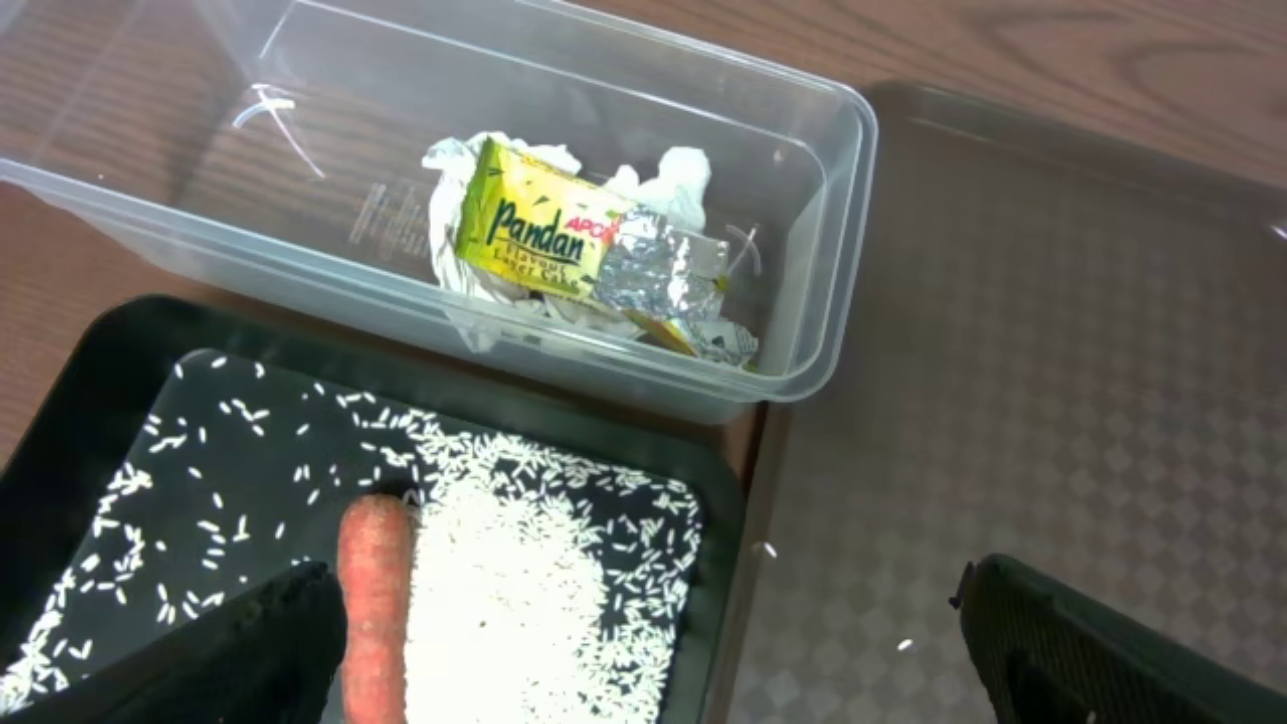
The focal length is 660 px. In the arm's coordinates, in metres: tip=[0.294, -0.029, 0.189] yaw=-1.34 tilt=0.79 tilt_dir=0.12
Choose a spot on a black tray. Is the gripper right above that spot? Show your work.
Black tray: at (153, 330)
Spot straight below the gripper: (594, 588)
Gap right in the image ≈ -0.189 m
Gap up in the image ≈ 0.101 m
Image right, in the arm's axes = (cos(yaw), sin(yaw)) = (cos(-1.34), sin(-1.34)) = (0.229, -0.973)
Image up, in the arm's axes = (-sin(yaw), cos(yaw)) = (0.973, 0.229)
Move = gap right × image right + gap up × image up = -0.189 × (0.229, -0.973) + 0.101 × (0.973, 0.229) = (0.055, 0.207) m
Goal = tip + move = (0.294, -0.029) + (0.055, 0.207) = (0.349, 0.178) m
Distance to move = √(0.055² + 0.207²) = 0.214 m
Lined up (within 0.02 m)? 0.214 ≥ 0.02, so no
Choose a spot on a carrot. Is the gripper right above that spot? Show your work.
Carrot: at (377, 523)
Spot straight below the gripper: (594, 588)
Gap right in the image ≈ -0.086 m
Gap up in the image ≈ 0.023 m
Image right, in the arm's axes = (cos(yaw), sin(yaw)) = (cos(-1.34), sin(-1.34)) = (0.229, -0.973)
Image up, in the arm's axes = (-sin(yaw), cos(yaw)) = (0.973, 0.229)
Move = gap right × image right + gap up × image up = -0.086 × (0.229, -0.973) + 0.023 × (0.973, 0.229) = (0.003, 0.089) m
Goal = tip + move = (0.294, -0.029) + (0.003, 0.089) = (0.297, 0.060) m
Distance to move = √(0.003² + 0.089²) = 0.089 m
Lined up (within 0.02 m)? 0.089 ≥ 0.02, so no
